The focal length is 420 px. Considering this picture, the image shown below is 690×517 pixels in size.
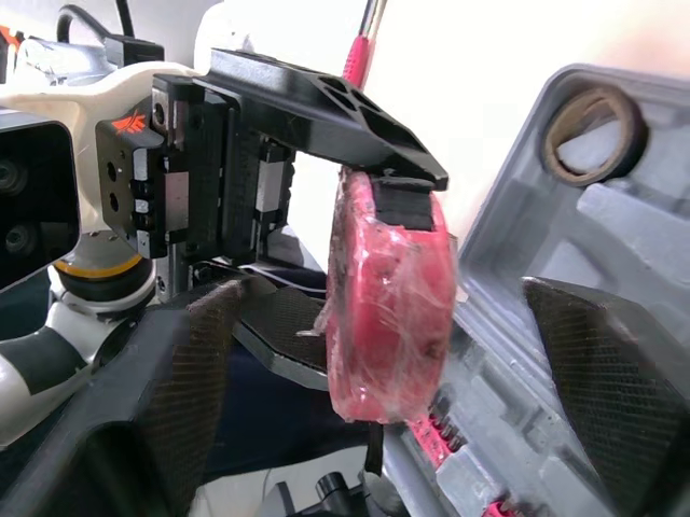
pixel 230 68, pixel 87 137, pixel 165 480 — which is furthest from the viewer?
pixel 87 137

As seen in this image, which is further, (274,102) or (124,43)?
(124,43)

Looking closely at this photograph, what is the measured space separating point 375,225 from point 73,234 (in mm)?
113

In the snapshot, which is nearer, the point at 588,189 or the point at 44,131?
the point at 44,131

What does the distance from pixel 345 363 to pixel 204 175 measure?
0.258 feet

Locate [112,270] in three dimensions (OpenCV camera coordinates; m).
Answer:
(-0.146, 0.008, 0.262)

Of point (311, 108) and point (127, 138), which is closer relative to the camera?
point (311, 108)

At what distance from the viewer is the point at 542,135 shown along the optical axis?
205 millimetres

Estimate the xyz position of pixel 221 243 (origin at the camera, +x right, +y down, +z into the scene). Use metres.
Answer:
(-0.043, -0.005, 0.145)

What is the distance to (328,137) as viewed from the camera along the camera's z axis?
9.2cm

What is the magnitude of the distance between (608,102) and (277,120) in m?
0.16

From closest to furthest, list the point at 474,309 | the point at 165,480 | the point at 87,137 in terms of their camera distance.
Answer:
the point at 165,480 → the point at 87,137 → the point at 474,309

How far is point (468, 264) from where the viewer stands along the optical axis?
0.23m

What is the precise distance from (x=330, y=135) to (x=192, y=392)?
0.06m

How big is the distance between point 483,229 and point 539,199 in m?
0.03

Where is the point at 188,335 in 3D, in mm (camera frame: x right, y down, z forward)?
(-27, 13, 71)

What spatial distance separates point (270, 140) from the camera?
140mm

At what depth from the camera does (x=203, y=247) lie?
0.460 ft

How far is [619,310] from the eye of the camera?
7.2 cm

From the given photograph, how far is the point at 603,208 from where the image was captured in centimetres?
17.6

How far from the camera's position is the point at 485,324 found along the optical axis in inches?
8.66

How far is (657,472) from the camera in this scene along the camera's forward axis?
2.40 inches

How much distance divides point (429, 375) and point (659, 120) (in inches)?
6.20
